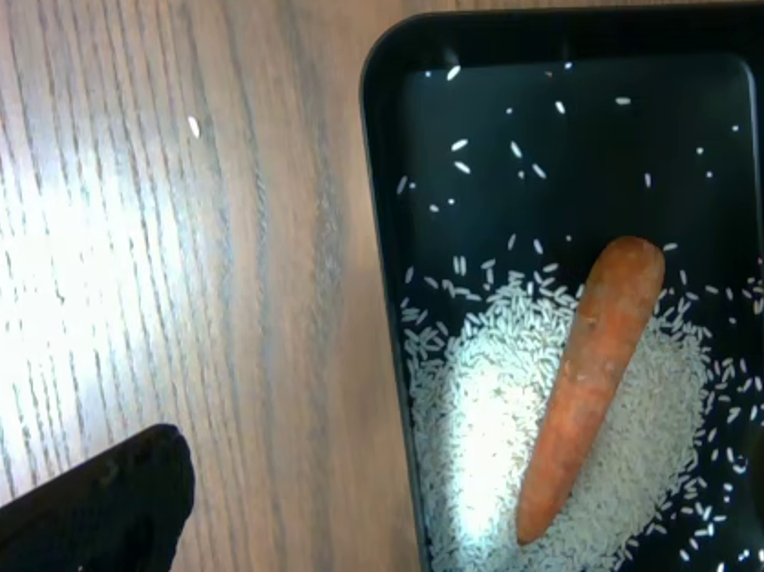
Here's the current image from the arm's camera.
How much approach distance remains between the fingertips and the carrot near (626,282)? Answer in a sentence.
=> To be level with the carrot, the gripper must still advance 12 cm.
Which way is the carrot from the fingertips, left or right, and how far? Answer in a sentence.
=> The TCP must translate sideways to align with the carrot, by 6 cm right.
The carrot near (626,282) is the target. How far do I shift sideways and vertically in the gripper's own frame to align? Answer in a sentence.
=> The sideways and vertical offset from the gripper's axis to the carrot near (626,282) is 6 cm right and 4 cm down.
